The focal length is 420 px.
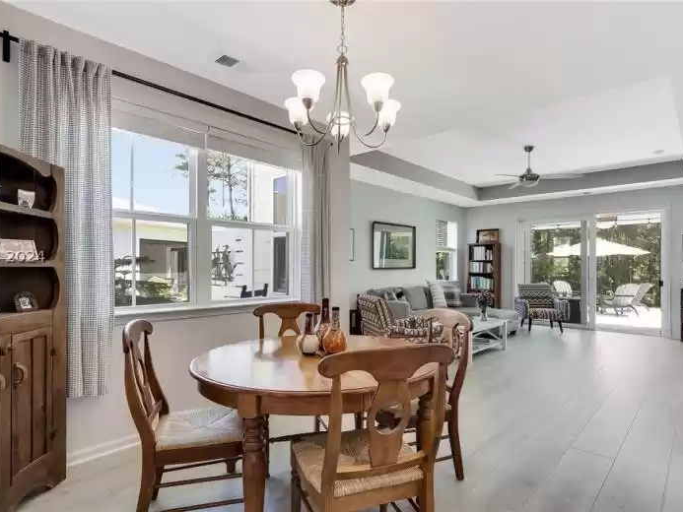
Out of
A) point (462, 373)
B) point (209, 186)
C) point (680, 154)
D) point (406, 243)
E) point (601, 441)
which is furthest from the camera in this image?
point (406, 243)

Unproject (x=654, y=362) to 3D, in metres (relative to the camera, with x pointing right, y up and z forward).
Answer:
(3.71, -1.27, 4.80)

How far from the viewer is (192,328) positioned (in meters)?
3.04

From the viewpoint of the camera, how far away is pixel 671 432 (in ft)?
9.17

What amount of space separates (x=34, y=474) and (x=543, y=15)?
3420 mm

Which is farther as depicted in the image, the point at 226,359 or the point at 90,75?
the point at 90,75

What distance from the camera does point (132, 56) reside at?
2730mm

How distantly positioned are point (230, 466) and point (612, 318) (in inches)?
291

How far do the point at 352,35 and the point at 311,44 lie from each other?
268mm

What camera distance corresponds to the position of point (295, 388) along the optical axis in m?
1.55

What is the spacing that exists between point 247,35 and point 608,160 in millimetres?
5489

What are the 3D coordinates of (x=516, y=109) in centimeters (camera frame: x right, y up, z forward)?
(144, 120, 338)

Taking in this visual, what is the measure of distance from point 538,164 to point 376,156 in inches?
100

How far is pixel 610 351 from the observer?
17.9 feet

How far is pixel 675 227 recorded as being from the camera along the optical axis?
6386mm

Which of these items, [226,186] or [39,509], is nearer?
[39,509]

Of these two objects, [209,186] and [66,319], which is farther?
[209,186]

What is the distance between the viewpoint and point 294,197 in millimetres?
3783

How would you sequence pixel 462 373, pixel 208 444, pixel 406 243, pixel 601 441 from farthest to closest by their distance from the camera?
1. pixel 406 243
2. pixel 601 441
3. pixel 462 373
4. pixel 208 444

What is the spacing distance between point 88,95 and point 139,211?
2.50 feet

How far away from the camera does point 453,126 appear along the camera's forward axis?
3.83 m

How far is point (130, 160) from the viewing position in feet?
9.44

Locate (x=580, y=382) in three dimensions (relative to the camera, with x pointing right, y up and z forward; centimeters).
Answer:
(236, -125, 402)
